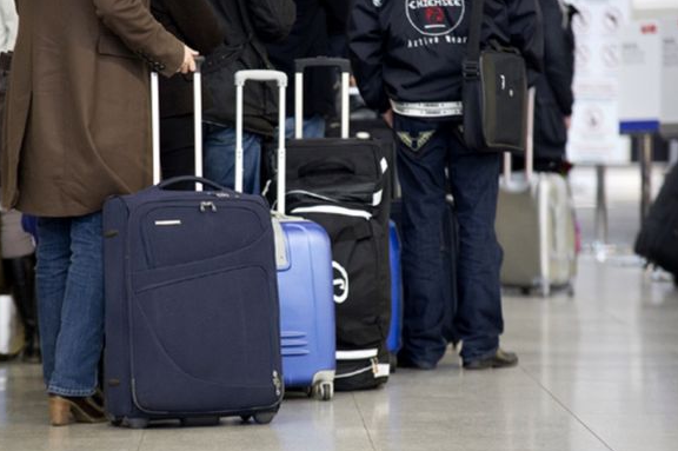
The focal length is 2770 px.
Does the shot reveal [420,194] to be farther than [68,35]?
Yes

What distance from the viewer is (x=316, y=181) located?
28.3ft

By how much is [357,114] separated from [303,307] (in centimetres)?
517

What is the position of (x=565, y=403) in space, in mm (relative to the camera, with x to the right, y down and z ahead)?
(671, 527, 8216)

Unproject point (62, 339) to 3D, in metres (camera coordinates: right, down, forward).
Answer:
(-0.75, 0.31, 7.56)

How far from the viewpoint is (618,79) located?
18.5 m

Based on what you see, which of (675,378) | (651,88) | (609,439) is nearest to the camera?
(609,439)

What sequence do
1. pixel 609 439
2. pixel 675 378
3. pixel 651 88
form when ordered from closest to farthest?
pixel 609 439
pixel 675 378
pixel 651 88

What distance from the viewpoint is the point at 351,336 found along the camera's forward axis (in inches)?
337

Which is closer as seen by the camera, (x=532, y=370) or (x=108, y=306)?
(x=108, y=306)

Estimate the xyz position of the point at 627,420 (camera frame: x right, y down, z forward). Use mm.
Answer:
(795, 538, 7634)

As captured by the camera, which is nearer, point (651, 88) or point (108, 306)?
point (108, 306)

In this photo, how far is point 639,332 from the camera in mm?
11522

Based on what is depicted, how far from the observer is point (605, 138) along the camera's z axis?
63.1 ft

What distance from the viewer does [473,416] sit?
783cm

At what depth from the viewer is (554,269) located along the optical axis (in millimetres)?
14390

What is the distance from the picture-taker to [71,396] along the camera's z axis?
7.58 metres

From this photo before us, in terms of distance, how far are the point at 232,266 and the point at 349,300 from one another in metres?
1.25

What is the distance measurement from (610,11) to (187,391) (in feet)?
38.0

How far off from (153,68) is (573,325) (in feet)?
15.5

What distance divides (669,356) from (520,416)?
98.6 inches

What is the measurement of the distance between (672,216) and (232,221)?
25.1 ft

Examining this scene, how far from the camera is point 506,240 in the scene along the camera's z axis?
1424 cm
